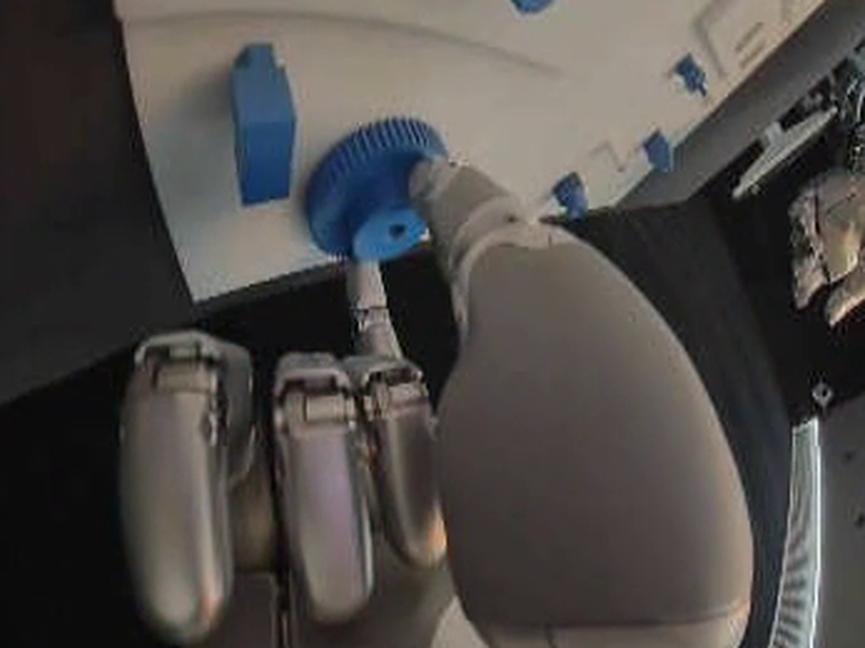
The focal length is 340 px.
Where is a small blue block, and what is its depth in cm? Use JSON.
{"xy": [262, 108], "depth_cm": 5.6}
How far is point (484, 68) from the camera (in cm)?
10.6
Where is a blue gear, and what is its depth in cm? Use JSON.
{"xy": [357, 198], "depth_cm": 11.4}
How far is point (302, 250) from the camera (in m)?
0.142
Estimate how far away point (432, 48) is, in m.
0.090
